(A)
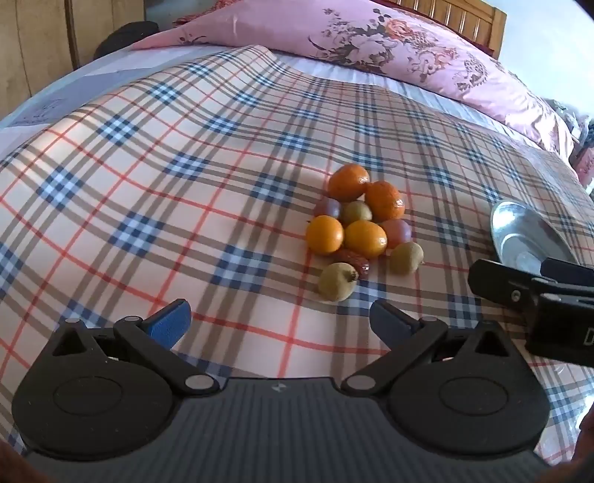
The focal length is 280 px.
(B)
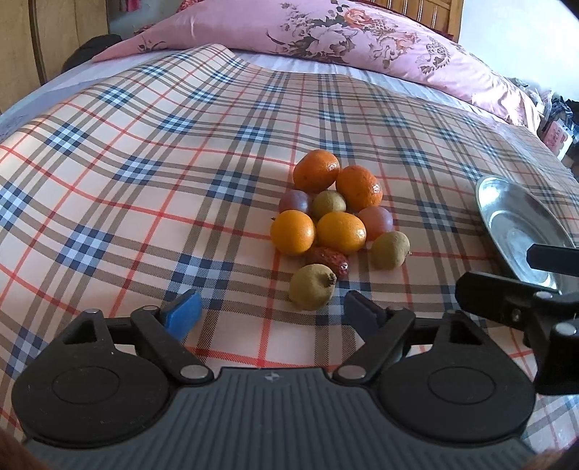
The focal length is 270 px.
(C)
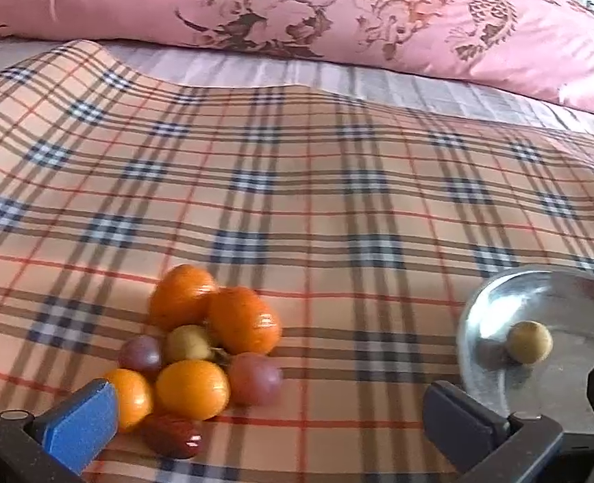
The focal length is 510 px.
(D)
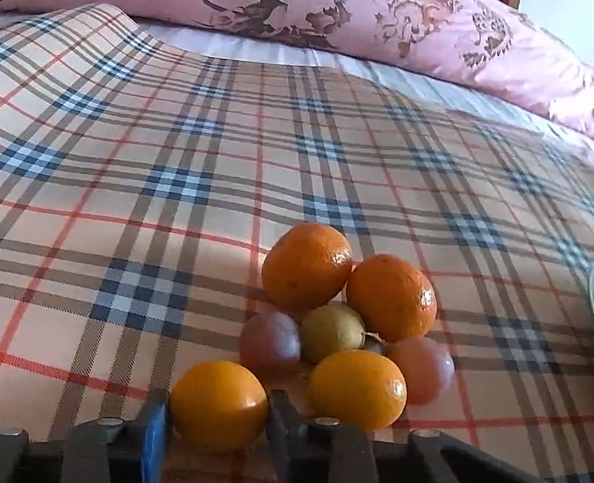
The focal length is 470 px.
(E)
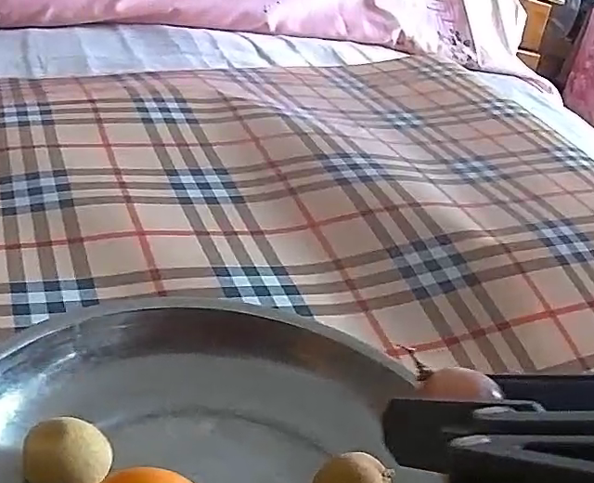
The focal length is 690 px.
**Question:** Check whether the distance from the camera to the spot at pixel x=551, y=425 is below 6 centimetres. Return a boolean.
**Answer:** False

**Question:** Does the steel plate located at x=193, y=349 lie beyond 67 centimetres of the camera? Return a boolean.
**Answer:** False

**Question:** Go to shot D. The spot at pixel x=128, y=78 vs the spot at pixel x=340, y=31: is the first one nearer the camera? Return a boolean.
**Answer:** True

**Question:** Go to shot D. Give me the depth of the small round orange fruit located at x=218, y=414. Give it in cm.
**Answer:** Around 13.0 centimetres

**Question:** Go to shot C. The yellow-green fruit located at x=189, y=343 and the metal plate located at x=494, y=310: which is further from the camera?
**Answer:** The metal plate

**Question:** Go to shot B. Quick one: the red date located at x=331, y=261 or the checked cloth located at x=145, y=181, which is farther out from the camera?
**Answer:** The checked cloth

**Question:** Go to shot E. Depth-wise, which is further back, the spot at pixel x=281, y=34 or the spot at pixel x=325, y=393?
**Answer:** The spot at pixel x=281, y=34

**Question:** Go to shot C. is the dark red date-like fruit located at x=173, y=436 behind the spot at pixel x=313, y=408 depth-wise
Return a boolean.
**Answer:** False

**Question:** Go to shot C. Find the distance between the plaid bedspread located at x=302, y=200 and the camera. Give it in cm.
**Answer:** Around 43.8 centimetres

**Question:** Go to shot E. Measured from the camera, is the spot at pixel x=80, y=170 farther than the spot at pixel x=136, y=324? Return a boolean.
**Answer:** True

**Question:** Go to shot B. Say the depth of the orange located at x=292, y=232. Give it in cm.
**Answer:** Around 18.3 centimetres

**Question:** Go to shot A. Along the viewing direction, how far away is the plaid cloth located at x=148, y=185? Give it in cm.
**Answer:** Around 25.4 centimetres

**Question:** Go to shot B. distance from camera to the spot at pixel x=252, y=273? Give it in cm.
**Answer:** Around 18.3 centimetres

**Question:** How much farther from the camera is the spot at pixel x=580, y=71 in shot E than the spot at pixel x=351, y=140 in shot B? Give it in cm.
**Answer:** 205.4 centimetres

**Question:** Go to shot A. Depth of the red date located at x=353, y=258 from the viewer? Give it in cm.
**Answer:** Around 21.6 centimetres

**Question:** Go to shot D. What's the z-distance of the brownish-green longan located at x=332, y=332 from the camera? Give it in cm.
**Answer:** Around 18.2 centimetres

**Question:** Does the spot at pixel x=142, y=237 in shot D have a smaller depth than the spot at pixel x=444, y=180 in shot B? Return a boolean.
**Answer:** True

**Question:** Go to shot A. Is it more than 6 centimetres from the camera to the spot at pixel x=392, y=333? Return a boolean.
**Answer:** True

